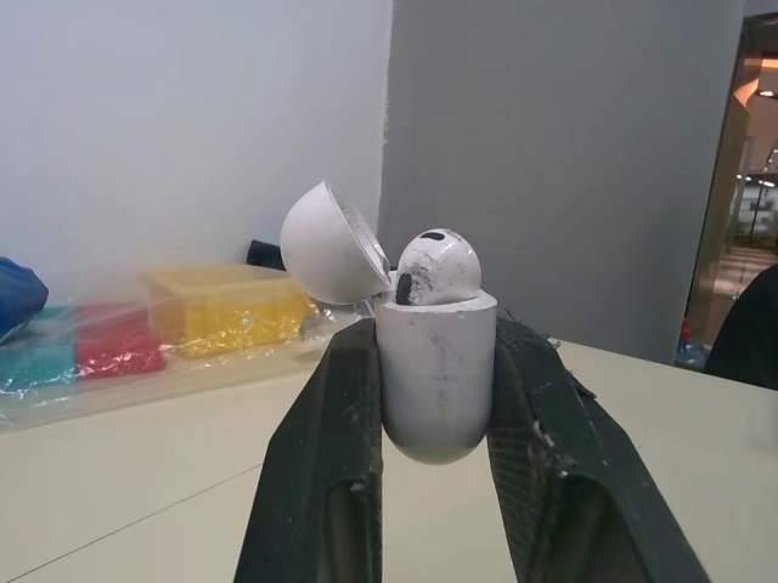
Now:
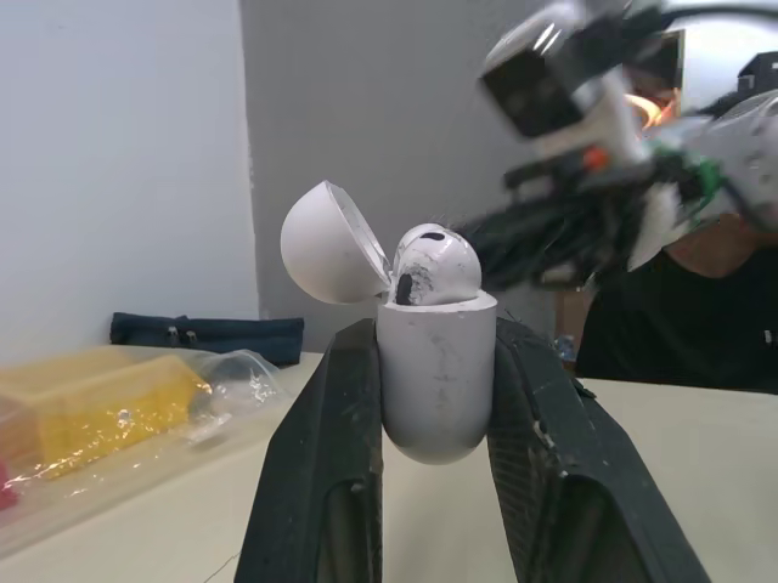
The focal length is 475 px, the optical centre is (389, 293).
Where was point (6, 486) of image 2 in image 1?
[159, 348]
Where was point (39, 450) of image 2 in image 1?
[184, 327]
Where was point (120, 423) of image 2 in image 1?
[244, 321]
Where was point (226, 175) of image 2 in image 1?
[365, 119]
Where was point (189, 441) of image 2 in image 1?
[294, 349]
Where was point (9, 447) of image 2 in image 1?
[163, 321]
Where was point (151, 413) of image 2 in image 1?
[268, 319]
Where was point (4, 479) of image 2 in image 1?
[158, 343]
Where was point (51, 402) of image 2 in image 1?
[196, 293]
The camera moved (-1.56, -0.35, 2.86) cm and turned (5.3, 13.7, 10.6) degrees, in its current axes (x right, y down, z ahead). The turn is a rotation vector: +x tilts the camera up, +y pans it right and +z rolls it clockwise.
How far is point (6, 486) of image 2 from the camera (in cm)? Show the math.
Same point in image 1: (159, 348)
Lens distortion: small
With the camera's turn undone = (159, 348) rotated by (-5.3, -13.7, -10.6) degrees = (13, 467)
Disparity in y = 467 - 486 = -19 px
Pixels from centre = 467 - 293 = 174 px
Depth = (focal length × move down - pixels from centre × move ahead) / disparity = (475 × (-0.35) - 174 × 2.86) / (-19) = (-166.25 - 497.64) / (-19) = -663.89 / (-19) = 34.9 cm
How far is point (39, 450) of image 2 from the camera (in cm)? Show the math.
Same point in image 1: (184, 327)
Lens distortion: small
With the camera's turn undone = (184, 327) rotated by (-5.3, -13.7, -10.6) degrees = (43, 435)
Disparity in y = 435 - 450 = -15 px
Pixels from centre = 435 - 293 = 142 px
Depth = (focal length × move down - pixels from centre × move ahead) / disparity = (475 × (-0.35) - 142 × 2.86) / (-15) = (-166.25 - 406.12) / (-15) = -572.37 / (-15) = 38.2 cm
